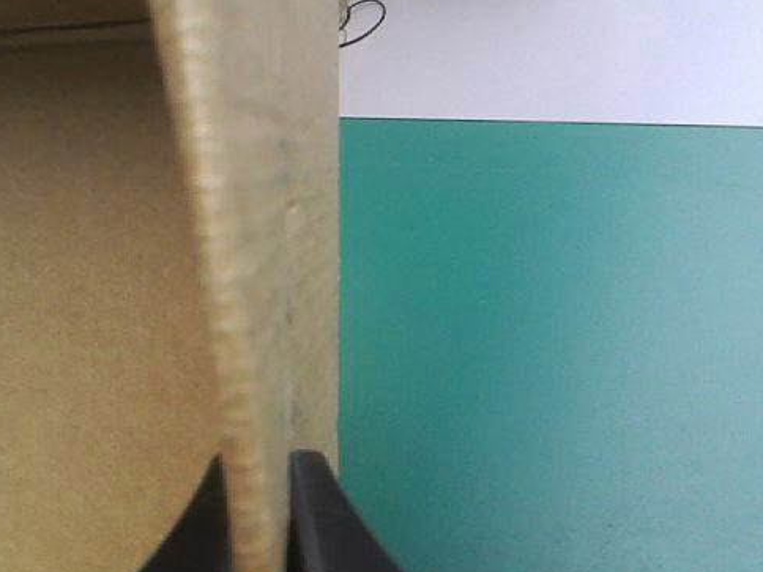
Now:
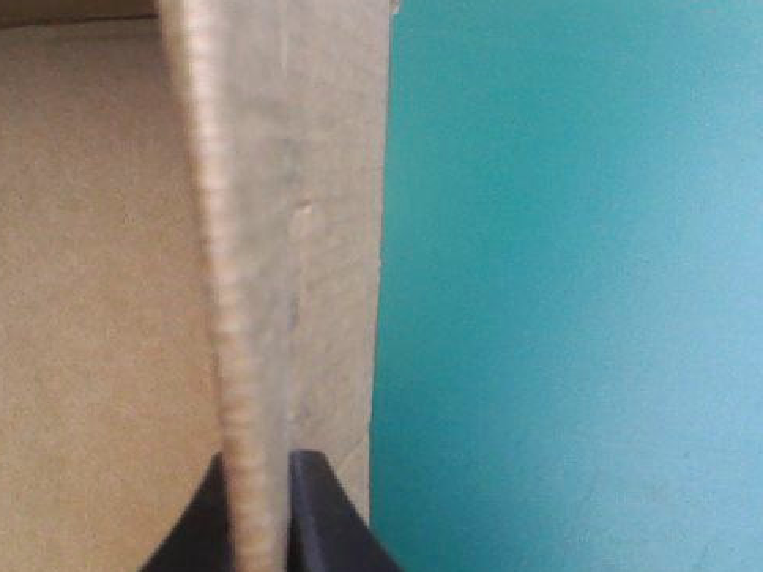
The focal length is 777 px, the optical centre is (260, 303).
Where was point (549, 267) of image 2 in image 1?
[400, 294]
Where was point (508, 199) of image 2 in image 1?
[375, 256]
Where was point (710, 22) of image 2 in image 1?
[495, 133]
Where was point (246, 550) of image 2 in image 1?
moved
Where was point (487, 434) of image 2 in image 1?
[364, 401]
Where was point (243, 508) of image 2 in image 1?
moved
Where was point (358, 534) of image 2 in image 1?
on the gripper
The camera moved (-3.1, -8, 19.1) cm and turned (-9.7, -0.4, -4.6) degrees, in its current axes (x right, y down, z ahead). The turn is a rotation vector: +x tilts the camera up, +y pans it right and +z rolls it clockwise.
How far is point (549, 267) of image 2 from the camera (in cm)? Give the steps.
In image 1: (400, 294)
Lens distortion: small
With the camera's turn undone = (400, 294) rotated by (9.7, 0.4, 4.6) degrees = (413, 173)
Parallax in x = 413 - 549 = -136 px
Pixels from centre = 413 - 260 = 153 px
Depth = (focal length * move right - pixels from centre * move ahead) / parallax = (777 * (-3.1) - 153 * 19.1) / (-136) = (-2408.7 - 2922.3) / (-136) = -5331 / (-136) = 39.2 cm
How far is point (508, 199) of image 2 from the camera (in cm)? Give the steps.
In image 1: (375, 256)
Lens distortion: small
With the camera's turn undone = (375, 256) rotated by (9.7, 0.4, 4.6) degrees = (392, 131)
Parallax in x = 392 - 508 = -116 px
Pixels from centre = 392 - 260 = 132 px
Depth = (focal length * move right - pixels from centre * move ahead) / parallax = (777 * (-3.1) - 132 * 19.1) / (-116) = (-2408.7 - 2521.2) / (-116) = -4929.9 / (-116) = 42.5 cm
